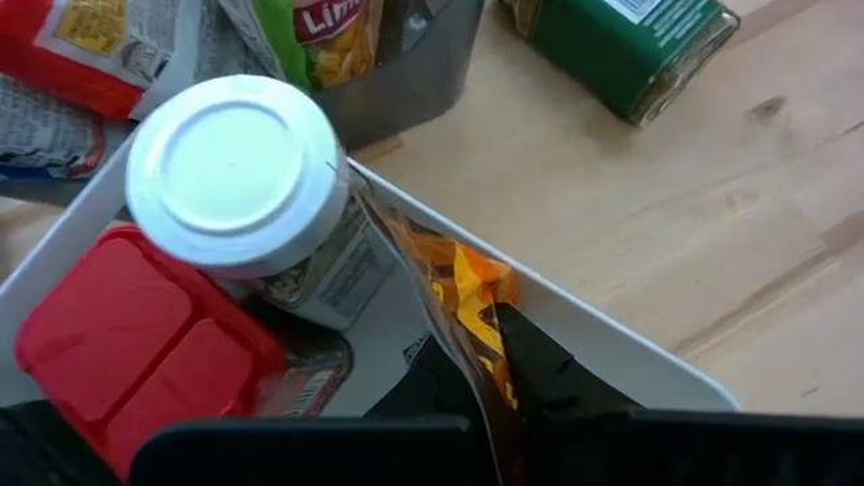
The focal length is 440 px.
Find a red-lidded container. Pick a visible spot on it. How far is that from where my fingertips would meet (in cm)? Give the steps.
Where the fingertips would meet: at (476, 323), depth ≈ 11.0 cm
Red-lidded container: at (145, 355), depth ≈ 10.7 cm
Forward = object depth - fingertip depth = 10.7 - 11.0 = -0.3 cm
Right of the fingertips ≈ -8.2 cm
Down from the fingertips ≈ 0.8 cm
Total distance = √(forward² + right² + down²) = √((-0.3)² + (-8.2)² + 0.8²) = 8.2 cm
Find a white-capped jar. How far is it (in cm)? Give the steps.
Position in the image: (240, 201)
Edges: (225, 277), (312, 102)
Span in pixels = √((312 - 225)² + (277 - 102)²) = 195 px
True span ≈ 4.1 cm
Distance = focal length · true span / span in pixels = 440 · 4.1 / 195 = 9.3 cm
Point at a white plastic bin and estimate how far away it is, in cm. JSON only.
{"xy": [51, 258], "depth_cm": 12.3}
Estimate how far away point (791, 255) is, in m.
0.192
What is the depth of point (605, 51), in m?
0.185
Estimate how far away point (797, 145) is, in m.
0.204
